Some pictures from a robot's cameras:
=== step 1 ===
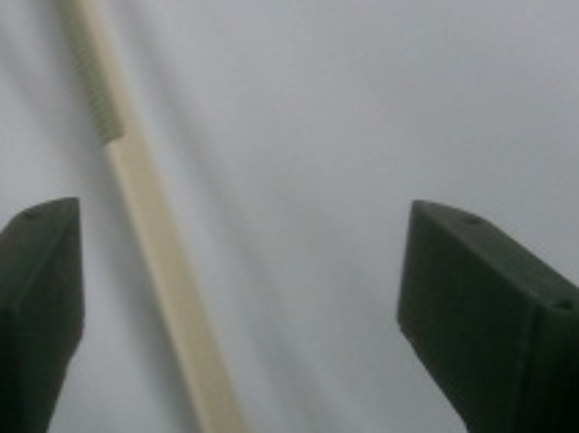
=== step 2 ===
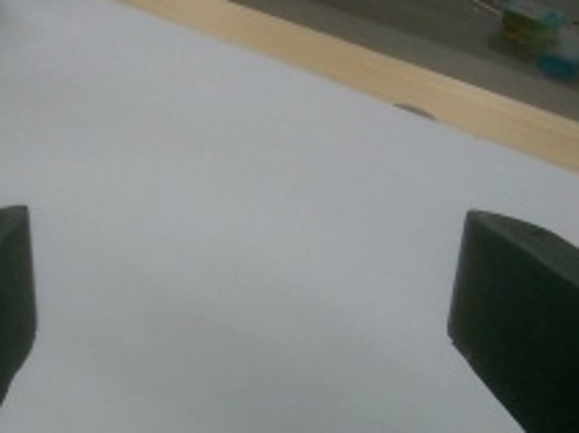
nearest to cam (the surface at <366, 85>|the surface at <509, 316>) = surface at <509, 316>
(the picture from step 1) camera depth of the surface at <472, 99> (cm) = 19.7
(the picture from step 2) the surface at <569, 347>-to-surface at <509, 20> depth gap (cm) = 180.2
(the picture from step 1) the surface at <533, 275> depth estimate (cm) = 8.3
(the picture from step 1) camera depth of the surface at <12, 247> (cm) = 7.9
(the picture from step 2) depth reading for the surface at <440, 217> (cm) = 36.9
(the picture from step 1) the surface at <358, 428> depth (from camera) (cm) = 17.2
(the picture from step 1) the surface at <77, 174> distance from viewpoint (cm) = 17.8
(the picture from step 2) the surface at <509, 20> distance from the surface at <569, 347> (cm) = 199.4
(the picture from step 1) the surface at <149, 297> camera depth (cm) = 17.3
